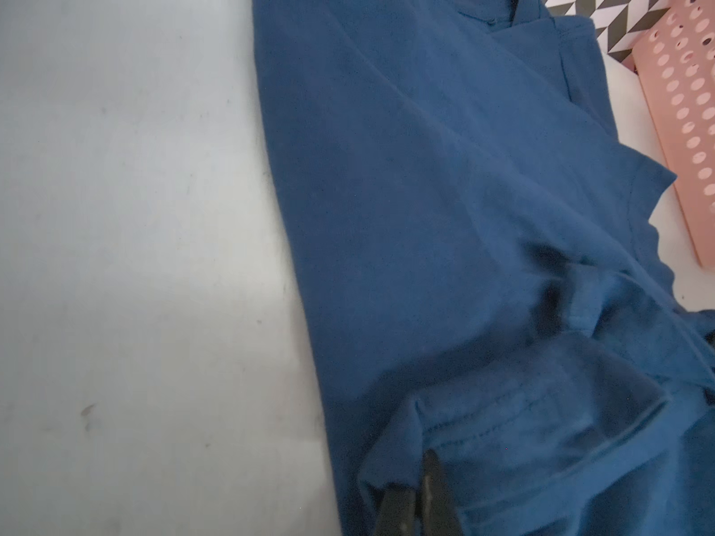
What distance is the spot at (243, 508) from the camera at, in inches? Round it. 3 inches
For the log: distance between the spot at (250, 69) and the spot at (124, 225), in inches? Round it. 3 inches
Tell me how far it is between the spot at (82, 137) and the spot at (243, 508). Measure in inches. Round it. 5 inches
